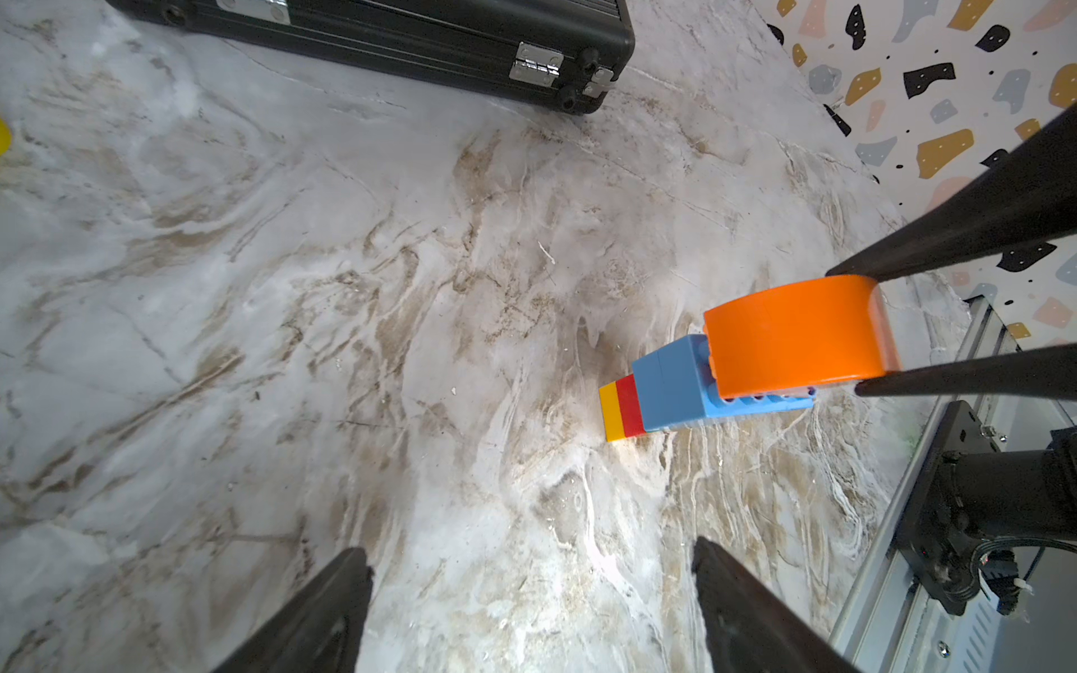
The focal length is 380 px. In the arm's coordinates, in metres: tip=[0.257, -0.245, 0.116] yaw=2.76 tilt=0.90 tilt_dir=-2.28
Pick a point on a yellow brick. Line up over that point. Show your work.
Yellow brick: at (610, 410)
Spot straight below the gripper: (453, 535)
Offset right in the picture: about 0.088 m
Offset up in the picture: about 0.062 m
Picture right, in the arm's axes = (cos(yaw), sin(yaw)) = (cos(2.76), sin(2.76)) = (-0.928, 0.372)
Picture up, in the arm's axes = (-sin(yaw), cos(yaw)) = (-0.372, -0.928)
Move = offset right * picture right + offset up * picture up = 0.088 * (-0.928, 0.372) + 0.062 * (-0.372, -0.928) = (-0.105, -0.025) m
Target = tip + move = (0.257, -0.245) + (-0.105, -0.025) = (0.152, -0.270) m
Length of the move = sqrt((-0.105)^2 + (-0.025)^2) = 0.108 m
Already lined up (within 0.02 m)? 0.108 >= 0.02, so no
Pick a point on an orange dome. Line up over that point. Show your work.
Orange dome: at (795, 335)
Spot straight below the gripper: (453, 535)
Offset right in the picture: about 0.080 m
Offset up in the picture: about 0.060 m
Picture right, in the arm's axes = (cos(yaw), sin(yaw)) = (cos(2.76), sin(2.76)) = (-0.928, 0.372)
Picture up, in the arm's axes = (-sin(yaw), cos(yaw)) = (-0.372, -0.928)
Move = offset right * picture right + offset up * picture up = 0.080 * (-0.928, 0.372) + 0.060 * (-0.372, -0.928) = (-0.097, -0.026) m
Target = tip + move = (0.257, -0.245) + (-0.097, -0.026) = (0.160, -0.271) m
Length of the move = sqrt((-0.097)^2 + (-0.026)^2) = 0.100 m
Already lined up (within 0.02 m)? 0.100 >= 0.02, so no
